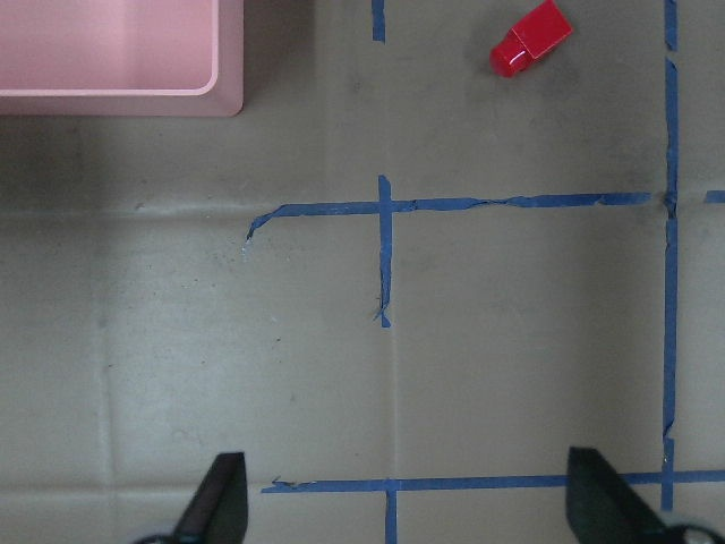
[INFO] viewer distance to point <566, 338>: 448 millimeters
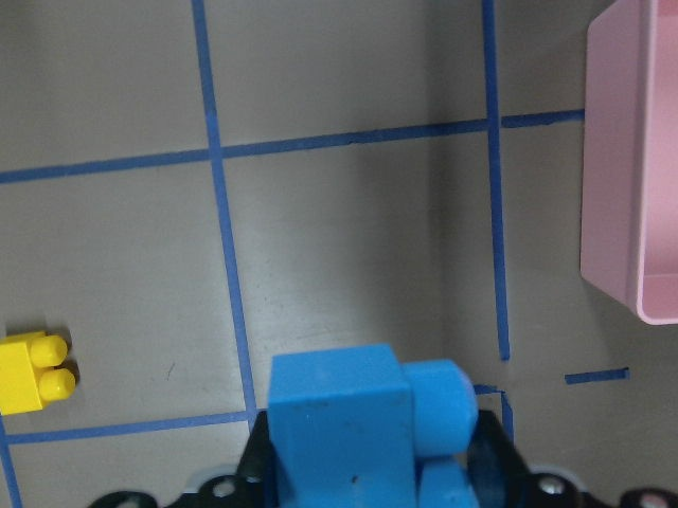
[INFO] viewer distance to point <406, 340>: 455 millimeters
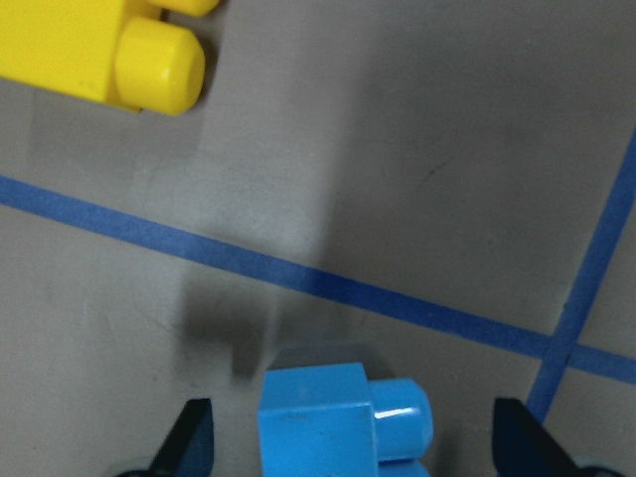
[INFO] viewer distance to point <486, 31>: 159 millimeters
